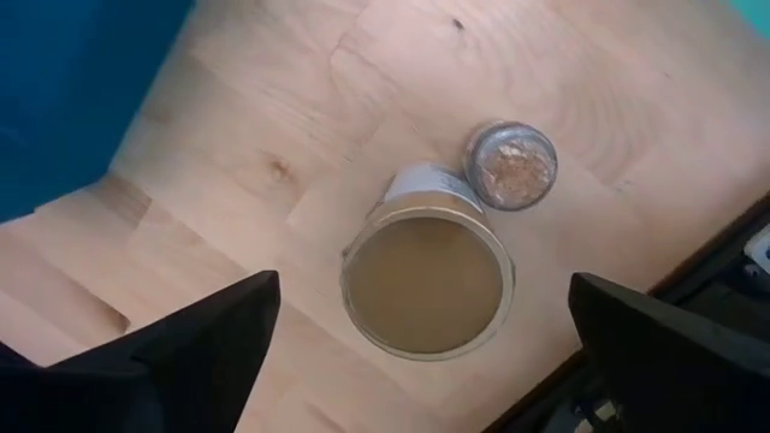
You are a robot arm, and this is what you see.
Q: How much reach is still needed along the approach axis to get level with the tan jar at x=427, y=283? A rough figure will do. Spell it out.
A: one inch
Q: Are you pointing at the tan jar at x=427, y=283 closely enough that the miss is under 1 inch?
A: yes
